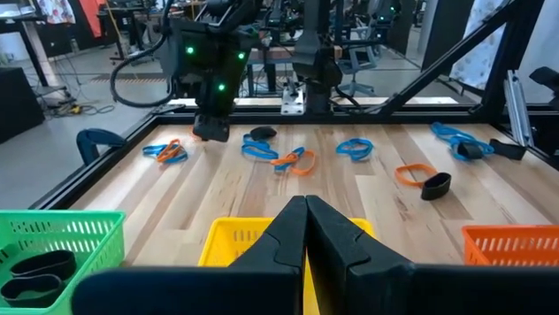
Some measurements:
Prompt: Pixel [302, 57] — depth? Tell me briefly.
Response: From where the picture was taken, pixel [302, 57] is about 563 mm away.

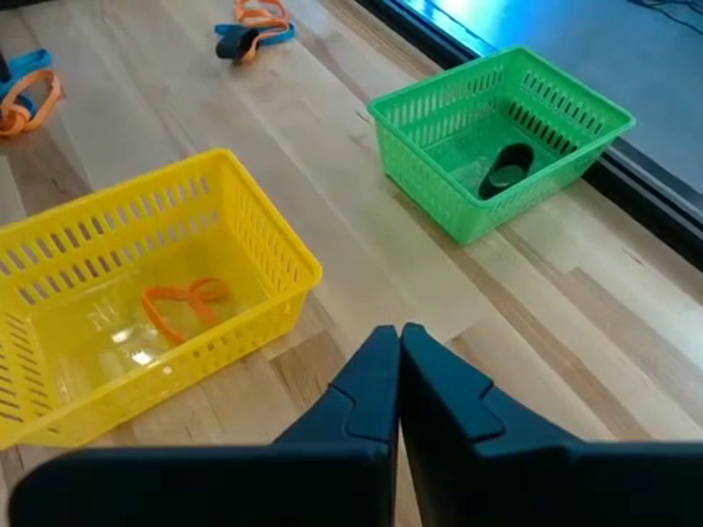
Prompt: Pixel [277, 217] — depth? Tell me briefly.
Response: From where the picture was taken, pixel [277, 217] is about 250 mm away.

